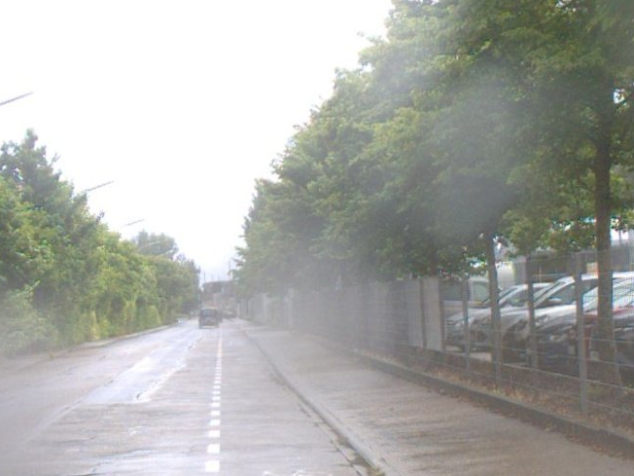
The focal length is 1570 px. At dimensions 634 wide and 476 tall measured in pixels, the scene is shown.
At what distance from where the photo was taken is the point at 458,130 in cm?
1670

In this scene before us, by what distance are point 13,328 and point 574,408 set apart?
46.3 metres

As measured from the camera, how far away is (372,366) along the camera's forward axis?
34470 mm

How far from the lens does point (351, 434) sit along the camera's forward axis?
17.7 metres

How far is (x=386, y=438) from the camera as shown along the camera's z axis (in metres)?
16.5

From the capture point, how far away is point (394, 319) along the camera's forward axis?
110 ft

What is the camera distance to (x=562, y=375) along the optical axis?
1689 centimetres

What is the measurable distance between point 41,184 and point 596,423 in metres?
58.1

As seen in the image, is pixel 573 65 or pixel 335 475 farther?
pixel 573 65

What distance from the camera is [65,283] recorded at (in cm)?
6911

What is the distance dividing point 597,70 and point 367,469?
454 cm

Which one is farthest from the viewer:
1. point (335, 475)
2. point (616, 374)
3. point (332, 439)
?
point (332, 439)

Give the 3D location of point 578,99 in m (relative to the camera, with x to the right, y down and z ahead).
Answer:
(2.61, -1.31, 15.90)

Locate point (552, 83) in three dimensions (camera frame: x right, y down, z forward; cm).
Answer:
(234, -146, 1574)

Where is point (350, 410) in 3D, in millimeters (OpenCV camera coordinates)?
(460, 2258, 21567)

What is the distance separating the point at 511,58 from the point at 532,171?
3121 mm

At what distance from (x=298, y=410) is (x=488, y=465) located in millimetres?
9271

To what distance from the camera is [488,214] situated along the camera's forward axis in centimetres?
2400

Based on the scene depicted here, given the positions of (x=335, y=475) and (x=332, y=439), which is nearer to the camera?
(x=335, y=475)

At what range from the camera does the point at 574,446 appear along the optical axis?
46.7 feet

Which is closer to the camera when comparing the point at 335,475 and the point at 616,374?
the point at 335,475

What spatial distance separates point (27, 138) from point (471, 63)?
53.8m

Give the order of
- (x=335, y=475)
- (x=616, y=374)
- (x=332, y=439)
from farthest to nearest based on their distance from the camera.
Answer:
(x=332, y=439)
(x=616, y=374)
(x=335, y=475)
